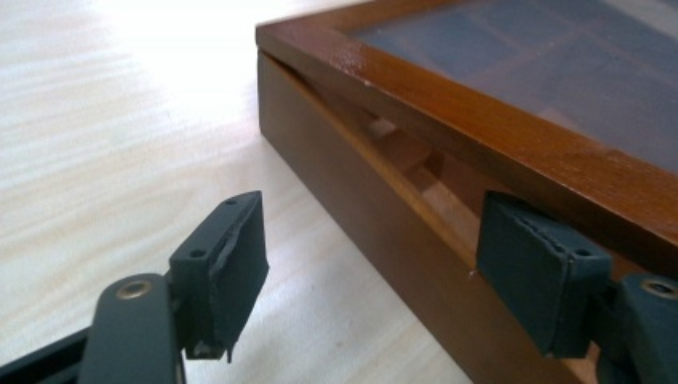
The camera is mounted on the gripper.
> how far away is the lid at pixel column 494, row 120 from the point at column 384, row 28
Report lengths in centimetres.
10.8 cm
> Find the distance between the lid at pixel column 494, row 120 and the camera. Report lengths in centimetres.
9.1 cm
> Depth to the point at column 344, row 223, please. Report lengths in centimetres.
16.0 cm
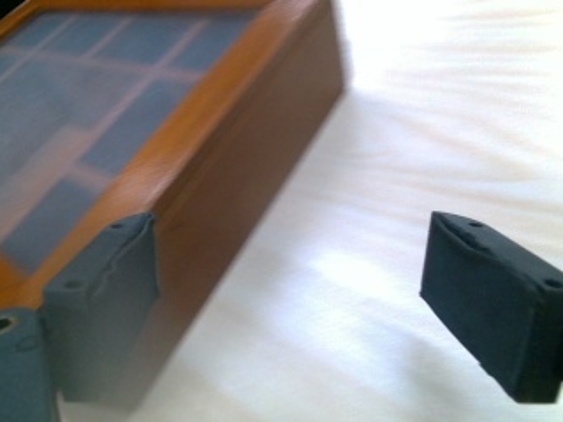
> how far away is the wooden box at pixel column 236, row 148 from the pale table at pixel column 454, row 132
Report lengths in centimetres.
10.5 cm
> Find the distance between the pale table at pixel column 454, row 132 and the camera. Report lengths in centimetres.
18.4 cm
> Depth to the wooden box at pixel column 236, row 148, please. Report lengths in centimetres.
14.9 cm
